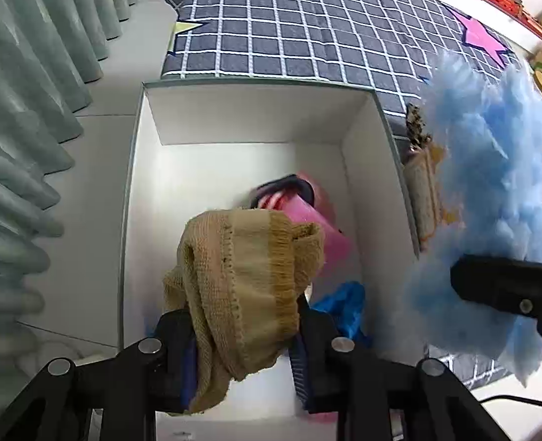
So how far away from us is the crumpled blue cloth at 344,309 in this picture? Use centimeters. It's roughly 23.7 cm from the lens.
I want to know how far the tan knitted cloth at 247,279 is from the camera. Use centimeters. The tan knitted cloth at 247,279 sits about 8.6 cm away.
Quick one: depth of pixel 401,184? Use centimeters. The camera is 22.0 cm from pixel 401,184.
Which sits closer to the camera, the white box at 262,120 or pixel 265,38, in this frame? the white box at 262,120
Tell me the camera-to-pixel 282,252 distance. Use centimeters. Pixel 282,252 sits about 9.3 cm away.
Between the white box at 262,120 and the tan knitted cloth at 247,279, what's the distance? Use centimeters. About 22.8 cm apart.
